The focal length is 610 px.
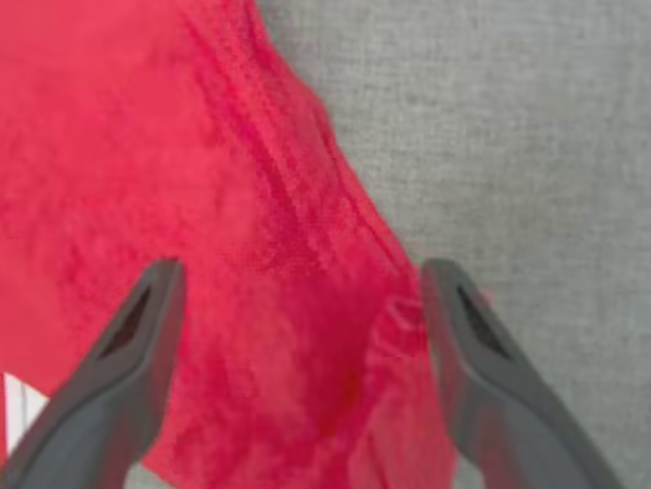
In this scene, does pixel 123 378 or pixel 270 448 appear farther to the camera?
pixel 270 448

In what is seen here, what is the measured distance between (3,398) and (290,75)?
0.377 feet

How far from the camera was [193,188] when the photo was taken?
0.149 metres

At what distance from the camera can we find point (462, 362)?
87mm

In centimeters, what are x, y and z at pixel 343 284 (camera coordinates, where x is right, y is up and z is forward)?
(0.4, -1.0, 15.2)

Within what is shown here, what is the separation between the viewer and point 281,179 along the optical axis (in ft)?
0.483

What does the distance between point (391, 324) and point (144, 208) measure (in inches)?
2.68

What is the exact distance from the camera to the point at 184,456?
15.8cm

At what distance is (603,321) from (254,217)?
0.305 feet

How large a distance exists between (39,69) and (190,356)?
0.084m

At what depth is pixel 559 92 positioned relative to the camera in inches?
6.24

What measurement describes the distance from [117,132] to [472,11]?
0.318 feet

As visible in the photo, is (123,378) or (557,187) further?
(557,187)

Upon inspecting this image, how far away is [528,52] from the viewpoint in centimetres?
15.9

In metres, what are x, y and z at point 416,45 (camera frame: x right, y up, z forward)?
(0.024, 0.052, 0.160)

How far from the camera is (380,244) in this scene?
0.156 meters

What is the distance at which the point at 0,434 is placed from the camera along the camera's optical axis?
0.529 ft

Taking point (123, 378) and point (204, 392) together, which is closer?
point (123, 378)

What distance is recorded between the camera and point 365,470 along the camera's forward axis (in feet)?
0.507

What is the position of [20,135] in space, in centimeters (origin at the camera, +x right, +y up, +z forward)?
(-7.9, 2.9, 15.3)

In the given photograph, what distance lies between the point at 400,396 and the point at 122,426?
0.284 ft
